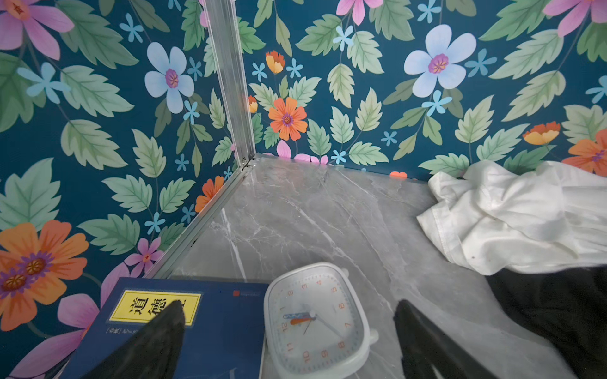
Operator: If someone wants to set a spoon beside the blue book on the side opposite the gripper, which side, right or left, in the camera's view should they use?
Robot: Left
Operator: Which way, left or right in the camera's view, would the blue book move if kicked on the side turned away from the white clock?
Robot: Right
